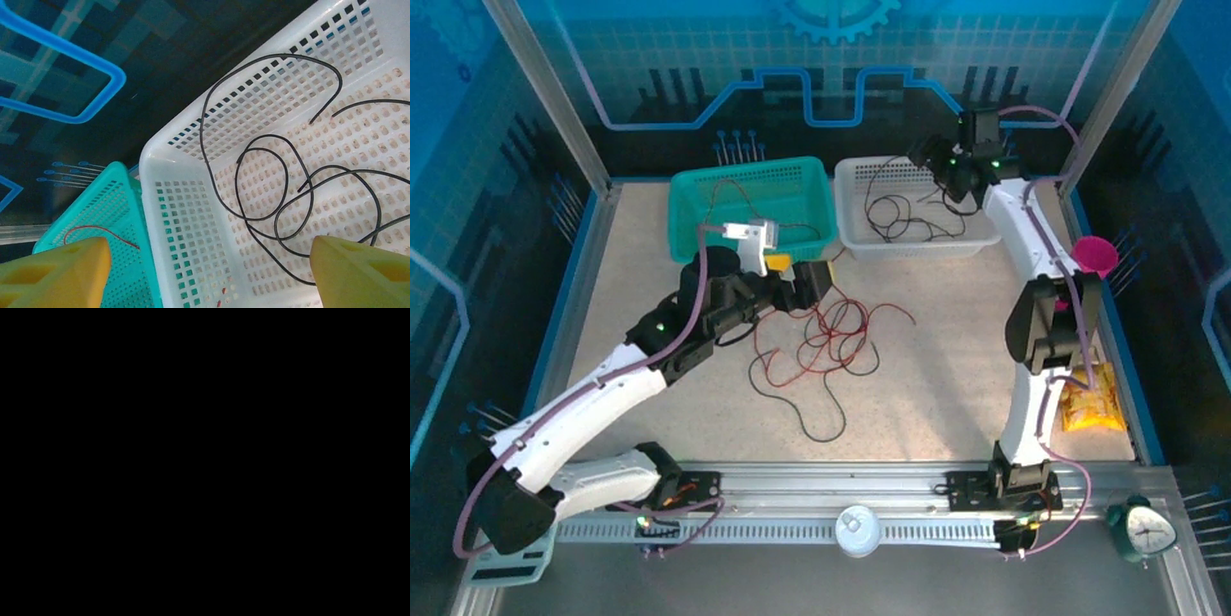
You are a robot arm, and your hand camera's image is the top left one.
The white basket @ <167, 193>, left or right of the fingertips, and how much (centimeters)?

5.2 cm left.

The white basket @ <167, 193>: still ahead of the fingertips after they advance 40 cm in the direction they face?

No.

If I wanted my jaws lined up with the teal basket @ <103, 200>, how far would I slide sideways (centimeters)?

17.9 cm left.

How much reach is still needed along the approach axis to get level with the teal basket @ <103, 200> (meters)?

0.284 m.

